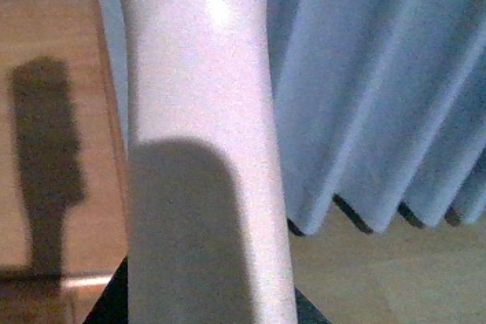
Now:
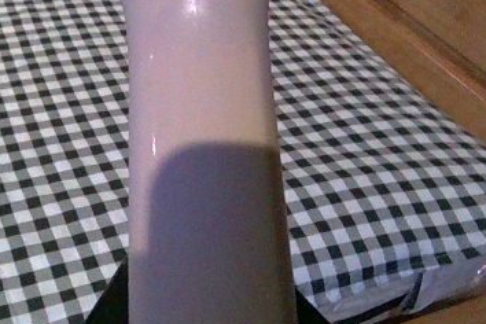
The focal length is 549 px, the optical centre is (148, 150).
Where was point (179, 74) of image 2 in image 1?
moved
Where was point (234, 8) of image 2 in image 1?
moved
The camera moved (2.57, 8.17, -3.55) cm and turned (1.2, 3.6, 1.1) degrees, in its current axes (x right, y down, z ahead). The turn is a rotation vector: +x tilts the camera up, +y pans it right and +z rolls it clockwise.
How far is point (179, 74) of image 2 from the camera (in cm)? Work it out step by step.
Same point in image 1: it moved, so can't triangulate
Estimated depth ≈ 8.0 cm
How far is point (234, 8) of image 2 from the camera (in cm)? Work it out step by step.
Same point in image 1: it moved, so can't triangulate
Estimated depth ≈ 8.4 cm
